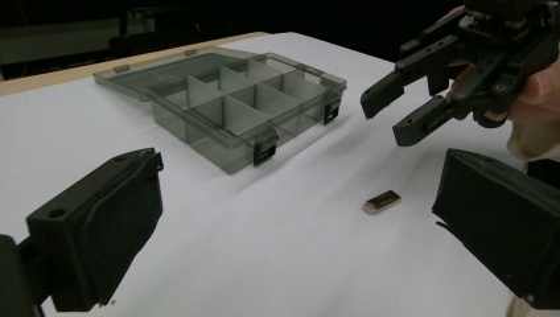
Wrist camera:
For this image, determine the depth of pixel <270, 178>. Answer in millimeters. 261mm
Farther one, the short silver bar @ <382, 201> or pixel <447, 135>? pixel <447, 135>
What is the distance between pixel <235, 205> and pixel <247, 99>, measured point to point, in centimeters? 13.9cm
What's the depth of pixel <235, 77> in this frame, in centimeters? 34.2cm
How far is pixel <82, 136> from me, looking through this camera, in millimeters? 283mm
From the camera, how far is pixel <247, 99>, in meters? 0.323m
